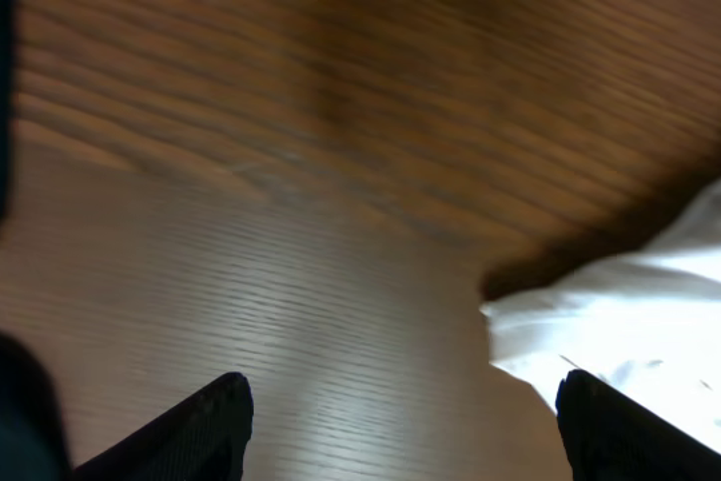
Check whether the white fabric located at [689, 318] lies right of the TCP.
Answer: Yes.
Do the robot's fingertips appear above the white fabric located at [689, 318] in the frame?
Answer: No.
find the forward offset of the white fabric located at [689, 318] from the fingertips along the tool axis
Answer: 9.5 cm.
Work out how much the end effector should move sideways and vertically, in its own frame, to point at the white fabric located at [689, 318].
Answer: Right: 13.4 cm, then down: 5.0 cm.
